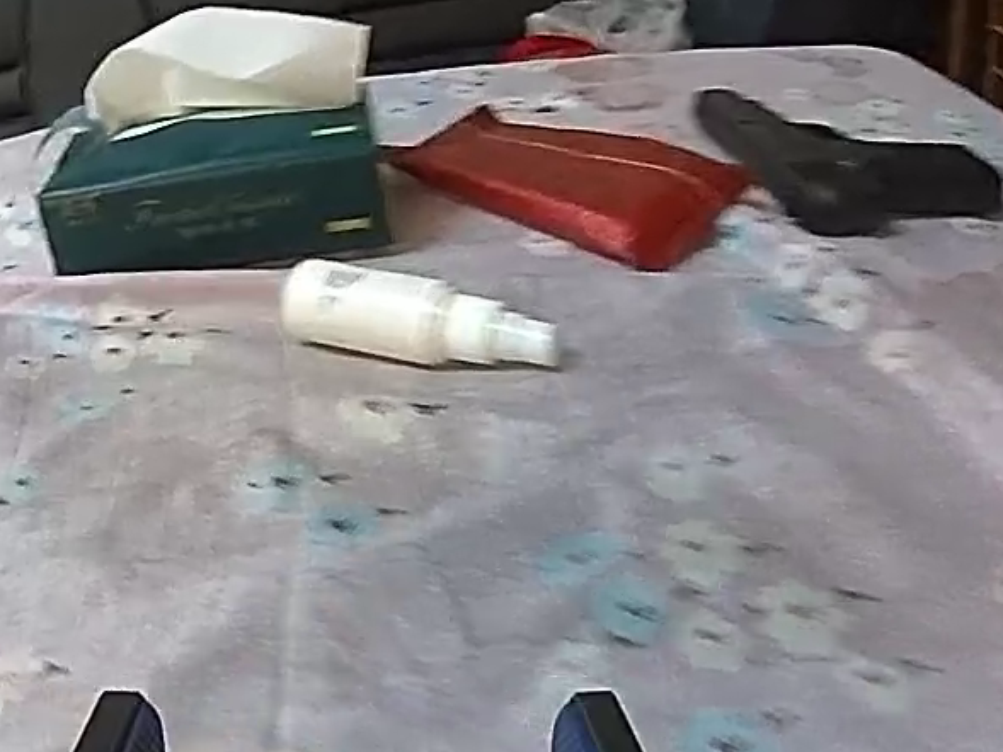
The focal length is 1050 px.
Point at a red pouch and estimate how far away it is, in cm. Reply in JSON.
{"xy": [573, 177], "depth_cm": 44.3}
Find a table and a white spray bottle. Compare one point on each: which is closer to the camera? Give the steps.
Table: pixel (709, 543), depth: about 26.6 cm
White spray bottle: pixel (411, 322), depth: about 34.6 cm
Compare the depths: 26.6 < 34.6
Closer to the camera: table
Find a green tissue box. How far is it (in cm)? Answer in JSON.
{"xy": [215, 194], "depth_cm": 41.3}
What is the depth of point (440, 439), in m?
0.316
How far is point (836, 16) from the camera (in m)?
1.132
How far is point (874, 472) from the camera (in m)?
0.280
